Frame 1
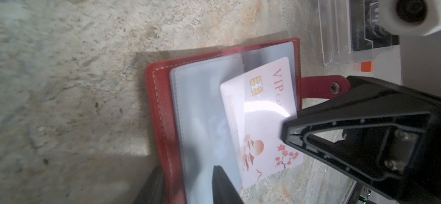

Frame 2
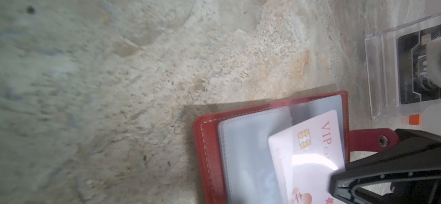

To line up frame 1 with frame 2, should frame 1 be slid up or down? down
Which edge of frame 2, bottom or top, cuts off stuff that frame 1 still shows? bottom
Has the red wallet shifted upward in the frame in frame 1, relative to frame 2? yes
